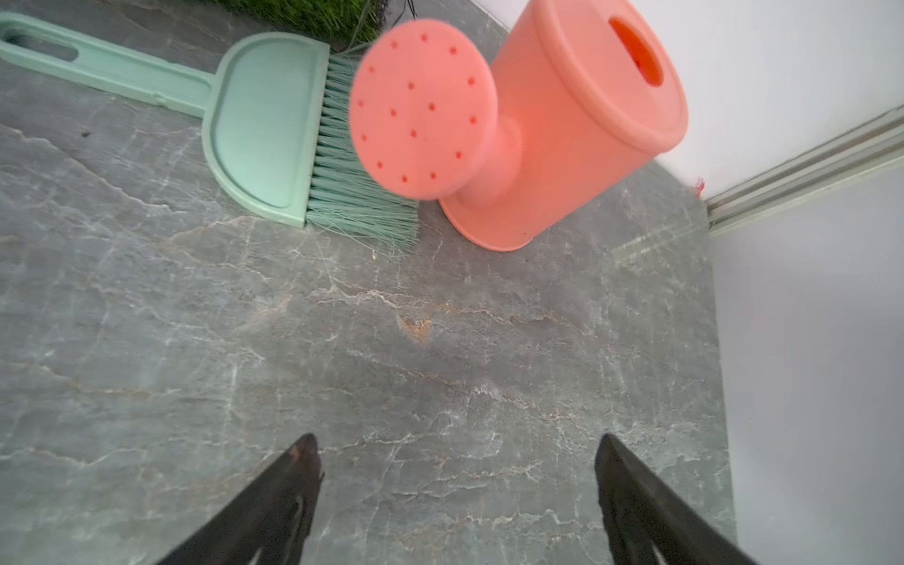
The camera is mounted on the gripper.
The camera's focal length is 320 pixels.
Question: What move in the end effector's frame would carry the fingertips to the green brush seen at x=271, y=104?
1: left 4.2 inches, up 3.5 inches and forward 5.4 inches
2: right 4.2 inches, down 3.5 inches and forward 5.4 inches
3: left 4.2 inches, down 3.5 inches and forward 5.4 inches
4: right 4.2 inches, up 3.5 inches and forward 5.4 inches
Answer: 1

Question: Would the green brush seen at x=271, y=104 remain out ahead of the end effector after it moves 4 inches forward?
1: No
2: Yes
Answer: 2

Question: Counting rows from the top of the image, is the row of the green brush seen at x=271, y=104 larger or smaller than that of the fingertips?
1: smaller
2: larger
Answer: 1

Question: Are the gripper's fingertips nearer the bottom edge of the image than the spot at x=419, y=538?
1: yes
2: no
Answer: 2

